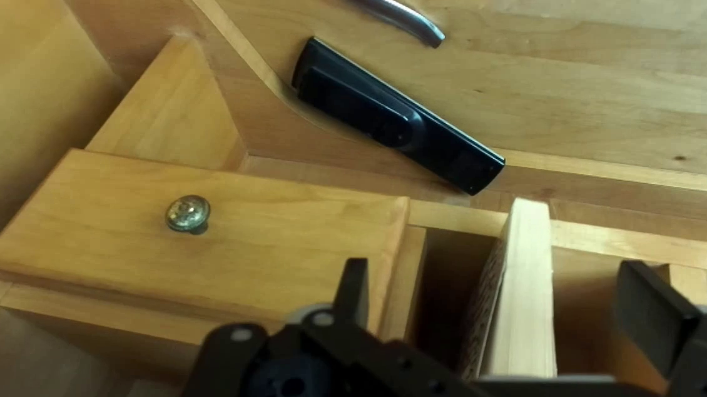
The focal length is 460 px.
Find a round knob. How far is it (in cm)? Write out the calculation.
Location: (187, 213)
Endpoints: (166, 210), (209, 216)
Span in the image = √((209 - 166)² + (216 - 210)²) = 43 px
Physical span ≈ 2.0 cm
Depth = focal length × physical span / span in the image = 460 × 2.0 / 43 = 21.4 cm
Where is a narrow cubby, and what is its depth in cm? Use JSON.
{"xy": [452, 267], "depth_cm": 29.0}
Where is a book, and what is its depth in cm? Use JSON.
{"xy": [531, 292], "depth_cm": 19.6}
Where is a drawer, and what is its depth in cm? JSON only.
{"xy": [263, 242], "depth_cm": 23.4}
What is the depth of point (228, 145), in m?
0.44
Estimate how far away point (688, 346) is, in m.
0.10
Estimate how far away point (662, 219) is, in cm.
42.4
